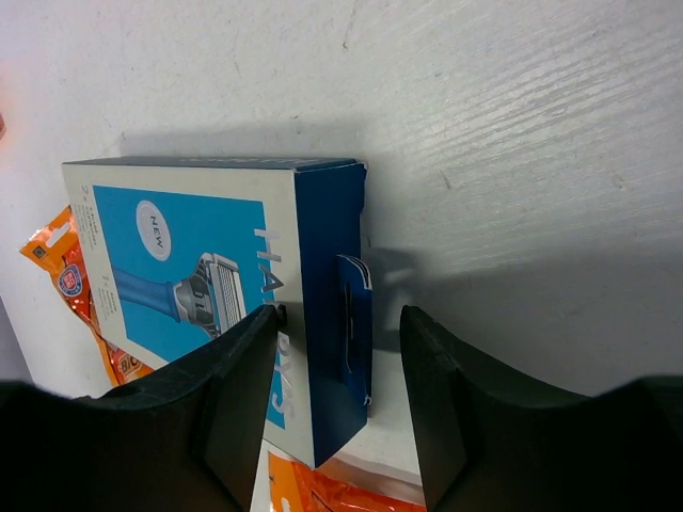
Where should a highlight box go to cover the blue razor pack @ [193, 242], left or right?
left
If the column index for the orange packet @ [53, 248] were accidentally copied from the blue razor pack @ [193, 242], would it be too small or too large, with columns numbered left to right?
too large
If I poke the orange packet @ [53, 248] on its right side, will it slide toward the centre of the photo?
no
